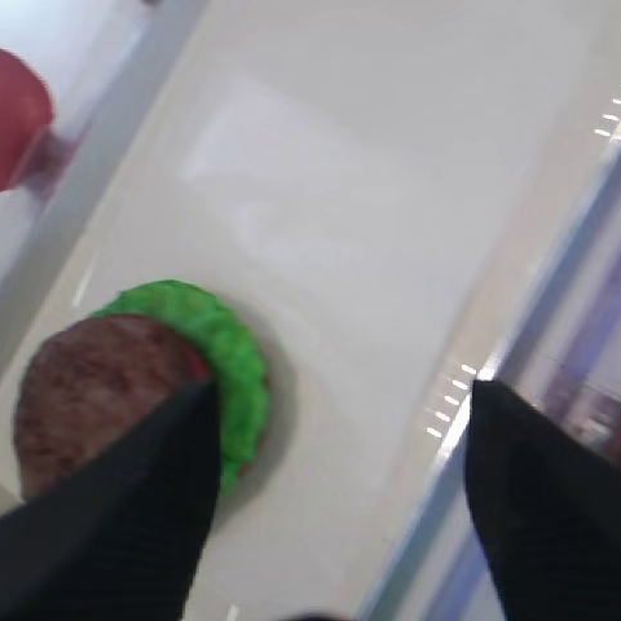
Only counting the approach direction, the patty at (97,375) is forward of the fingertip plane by 12.5 centimetres.
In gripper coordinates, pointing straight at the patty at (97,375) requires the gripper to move down.
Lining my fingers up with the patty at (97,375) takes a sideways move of 10.0 centimetres left.
